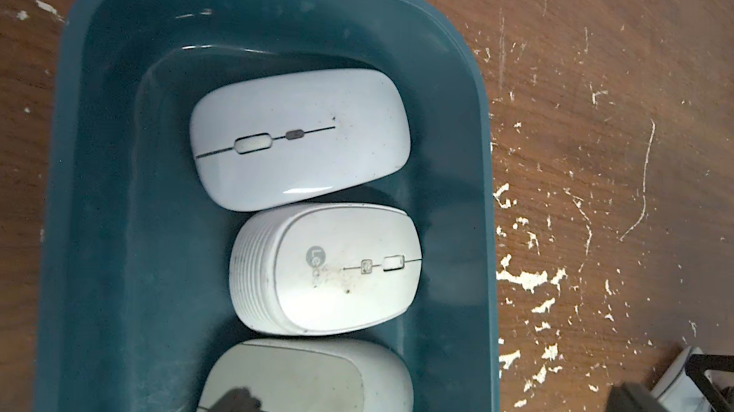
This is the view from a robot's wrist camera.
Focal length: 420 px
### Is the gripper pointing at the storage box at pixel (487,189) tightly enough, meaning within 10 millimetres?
No

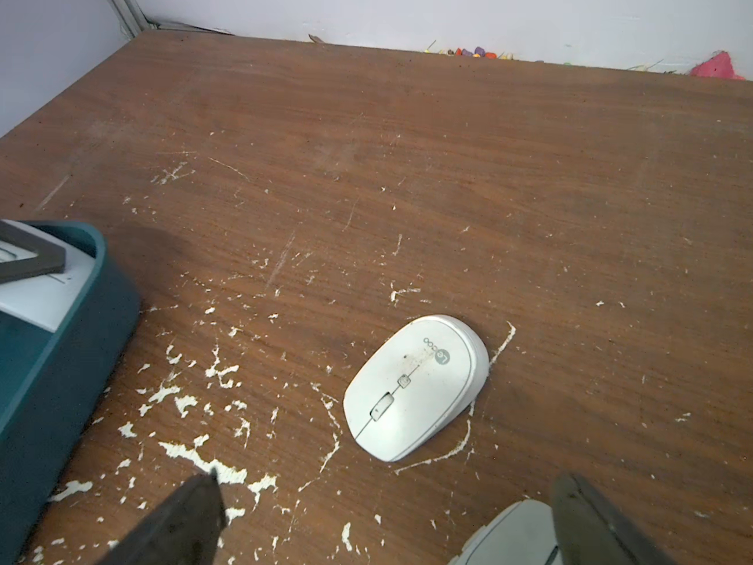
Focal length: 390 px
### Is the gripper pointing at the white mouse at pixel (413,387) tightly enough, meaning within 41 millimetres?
No

